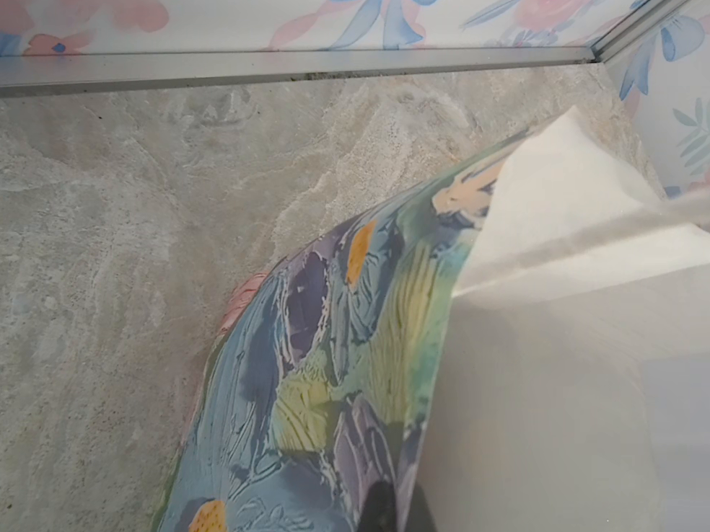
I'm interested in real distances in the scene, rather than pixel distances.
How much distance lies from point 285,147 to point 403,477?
0.345 metres

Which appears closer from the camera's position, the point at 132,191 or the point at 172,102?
the point at 132,191

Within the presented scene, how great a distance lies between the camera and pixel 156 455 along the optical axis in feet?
1.001

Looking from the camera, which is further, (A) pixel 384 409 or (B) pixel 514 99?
(B) pixel 514 99

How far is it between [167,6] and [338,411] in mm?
339

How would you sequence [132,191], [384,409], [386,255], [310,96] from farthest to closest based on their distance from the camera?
[310,96], [132,191], [386,255], [384,409]

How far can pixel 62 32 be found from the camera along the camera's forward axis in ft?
1.114

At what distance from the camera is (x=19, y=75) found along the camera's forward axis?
1.110 feet

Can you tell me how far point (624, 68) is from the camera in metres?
0.750

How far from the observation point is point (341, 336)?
0.129 meters

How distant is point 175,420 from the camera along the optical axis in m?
0.314

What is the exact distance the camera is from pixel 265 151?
393 mm

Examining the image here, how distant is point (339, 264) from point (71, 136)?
0.879 ft

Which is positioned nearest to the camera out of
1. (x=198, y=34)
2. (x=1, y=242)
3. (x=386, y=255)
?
(x=386, y=255)

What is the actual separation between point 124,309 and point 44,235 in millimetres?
61

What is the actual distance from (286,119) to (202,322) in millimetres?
173

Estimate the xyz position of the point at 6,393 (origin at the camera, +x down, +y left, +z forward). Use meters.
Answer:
(0.062, 0.182, 0.281)

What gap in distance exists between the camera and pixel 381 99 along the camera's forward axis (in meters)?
0.469

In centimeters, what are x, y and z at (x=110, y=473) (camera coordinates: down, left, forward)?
(10.6, 13.3, 29.2)

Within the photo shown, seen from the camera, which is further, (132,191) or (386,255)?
(132,191)

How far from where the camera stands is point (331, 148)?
1.391 ft

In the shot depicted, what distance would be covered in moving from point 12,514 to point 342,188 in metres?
0.282

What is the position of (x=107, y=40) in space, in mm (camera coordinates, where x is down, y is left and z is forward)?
(-154, 177, 361)
